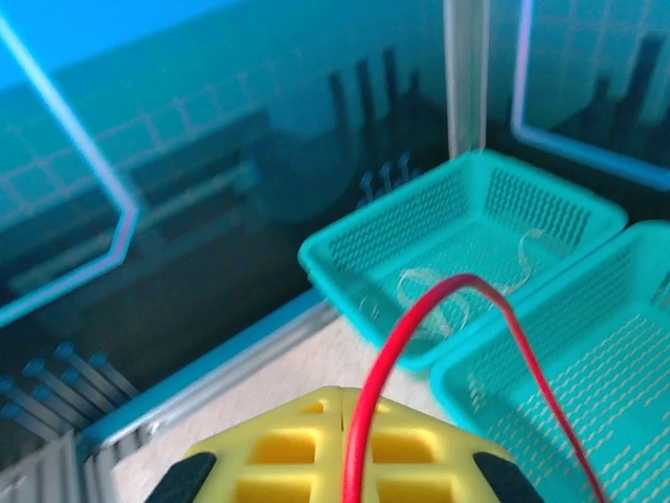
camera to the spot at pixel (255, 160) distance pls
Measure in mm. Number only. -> 513
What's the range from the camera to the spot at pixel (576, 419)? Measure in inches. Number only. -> 17.2
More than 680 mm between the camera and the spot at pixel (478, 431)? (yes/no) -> No.
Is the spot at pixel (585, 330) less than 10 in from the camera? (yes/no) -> No.
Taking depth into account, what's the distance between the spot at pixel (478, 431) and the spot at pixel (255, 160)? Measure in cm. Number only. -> 38.6
